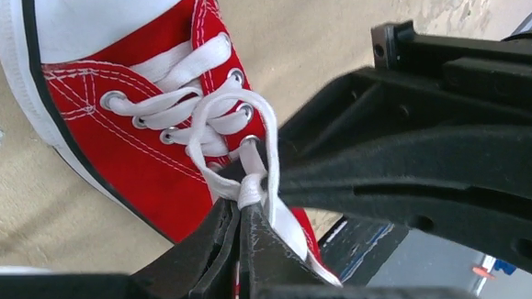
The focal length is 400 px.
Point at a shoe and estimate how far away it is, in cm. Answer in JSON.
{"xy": [118, 54], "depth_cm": 13.9}
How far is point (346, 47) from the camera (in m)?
0.295
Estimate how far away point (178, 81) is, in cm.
15.6
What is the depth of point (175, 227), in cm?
19.7
